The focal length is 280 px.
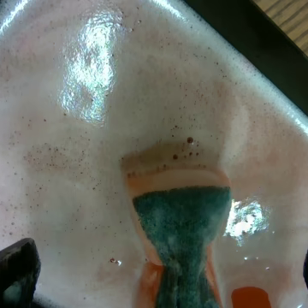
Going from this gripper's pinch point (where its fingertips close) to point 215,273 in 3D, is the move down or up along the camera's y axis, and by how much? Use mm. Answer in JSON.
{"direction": "down", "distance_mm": 38}

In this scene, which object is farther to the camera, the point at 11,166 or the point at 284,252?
the point at 284,252

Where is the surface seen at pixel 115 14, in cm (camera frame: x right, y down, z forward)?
(-1.8, -6.8, 13.5)

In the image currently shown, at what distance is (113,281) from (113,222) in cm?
3.7

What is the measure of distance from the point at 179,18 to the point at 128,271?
0.464ft

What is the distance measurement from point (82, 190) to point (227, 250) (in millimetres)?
92

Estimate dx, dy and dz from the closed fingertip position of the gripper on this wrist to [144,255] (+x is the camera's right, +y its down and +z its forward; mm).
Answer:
(-11, 24, 67)

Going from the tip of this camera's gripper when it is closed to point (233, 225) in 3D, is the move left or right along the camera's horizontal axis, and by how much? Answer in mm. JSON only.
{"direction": "right", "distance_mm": 42}

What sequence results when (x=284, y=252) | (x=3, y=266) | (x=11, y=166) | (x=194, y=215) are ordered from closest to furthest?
1. (x=3, y=266)
2. (x=194, y=215)
3. (x=11, y=166)
4. (x=284, y=252)

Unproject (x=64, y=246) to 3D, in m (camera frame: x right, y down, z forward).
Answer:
(-0.049, 0.051, 0.156)

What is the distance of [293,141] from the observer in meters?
0.155

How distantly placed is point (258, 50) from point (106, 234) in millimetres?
126

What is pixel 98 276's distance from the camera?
6.35 inches

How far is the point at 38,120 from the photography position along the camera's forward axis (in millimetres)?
142

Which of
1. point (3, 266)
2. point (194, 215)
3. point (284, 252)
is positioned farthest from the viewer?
point (284, 252)

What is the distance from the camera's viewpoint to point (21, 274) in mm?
88

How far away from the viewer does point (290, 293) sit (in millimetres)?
174

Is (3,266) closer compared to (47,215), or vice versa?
(3,266)

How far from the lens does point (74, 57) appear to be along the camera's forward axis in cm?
13.8

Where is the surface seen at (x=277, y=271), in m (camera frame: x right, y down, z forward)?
(0.078, 0.074, 0.170)

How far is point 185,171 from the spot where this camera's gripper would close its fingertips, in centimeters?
6.6

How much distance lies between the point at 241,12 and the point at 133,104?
66mm

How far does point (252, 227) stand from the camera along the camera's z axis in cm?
16.3

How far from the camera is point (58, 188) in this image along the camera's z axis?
0.493 ft

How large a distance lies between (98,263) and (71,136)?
0.241 ft

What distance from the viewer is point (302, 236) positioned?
16.7 centimetres

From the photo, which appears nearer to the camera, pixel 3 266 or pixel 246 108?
pixel 3 266
